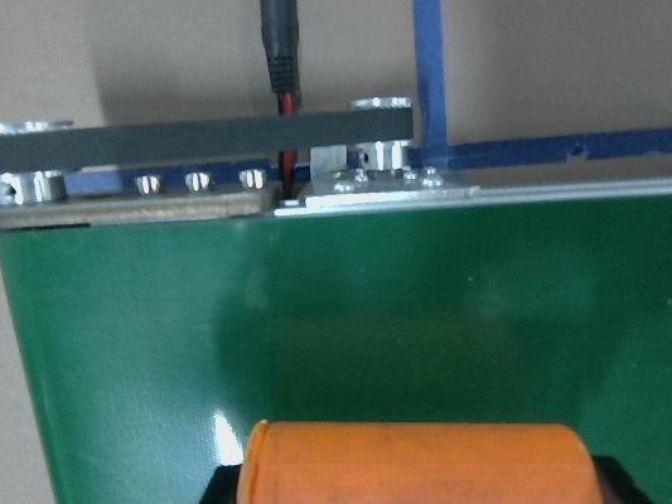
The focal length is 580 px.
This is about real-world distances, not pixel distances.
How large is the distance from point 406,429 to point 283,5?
147 mm

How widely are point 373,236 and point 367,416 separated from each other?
54 millimetres

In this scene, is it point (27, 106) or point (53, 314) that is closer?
point (53, 314)

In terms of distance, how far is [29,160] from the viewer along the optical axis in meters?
0.160

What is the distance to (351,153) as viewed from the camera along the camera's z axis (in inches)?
7.41

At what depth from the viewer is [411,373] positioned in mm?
166

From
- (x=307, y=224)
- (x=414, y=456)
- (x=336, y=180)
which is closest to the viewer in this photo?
(x=414, y=456)

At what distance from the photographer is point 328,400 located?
0.169 meters

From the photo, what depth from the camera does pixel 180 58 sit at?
0.712 ft

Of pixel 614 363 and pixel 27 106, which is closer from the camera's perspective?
pixel 614 363

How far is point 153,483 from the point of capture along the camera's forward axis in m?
0.178

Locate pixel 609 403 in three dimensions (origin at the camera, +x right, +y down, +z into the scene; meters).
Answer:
(0.079, 0.044, 0.165)

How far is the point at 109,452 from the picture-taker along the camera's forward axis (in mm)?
176

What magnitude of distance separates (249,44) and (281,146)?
0.063 meters

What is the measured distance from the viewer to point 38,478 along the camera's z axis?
26.4cm

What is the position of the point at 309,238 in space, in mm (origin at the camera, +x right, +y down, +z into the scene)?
(-7, -4, 158)

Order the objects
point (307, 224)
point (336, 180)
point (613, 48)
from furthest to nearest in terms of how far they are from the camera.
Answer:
point (613, 48) → point (336, 180) → point (307, 224)

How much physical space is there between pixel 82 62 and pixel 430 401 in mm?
172

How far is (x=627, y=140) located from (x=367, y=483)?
0.165 metres

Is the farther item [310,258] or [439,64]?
[439,64]

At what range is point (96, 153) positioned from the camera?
0.162m

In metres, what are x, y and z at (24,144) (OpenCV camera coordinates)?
(-0.082, -0.028, 0.159)

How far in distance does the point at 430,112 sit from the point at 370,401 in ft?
0.363
